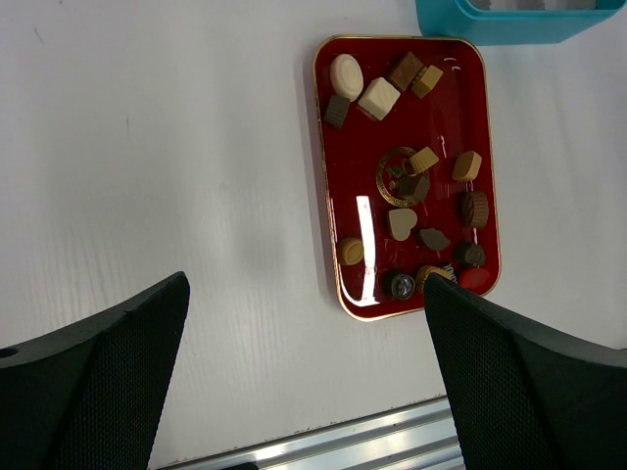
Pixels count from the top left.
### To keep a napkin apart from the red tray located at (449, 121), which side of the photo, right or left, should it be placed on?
left

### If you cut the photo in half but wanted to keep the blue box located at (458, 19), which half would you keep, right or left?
right

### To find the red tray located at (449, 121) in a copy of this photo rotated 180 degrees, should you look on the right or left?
left

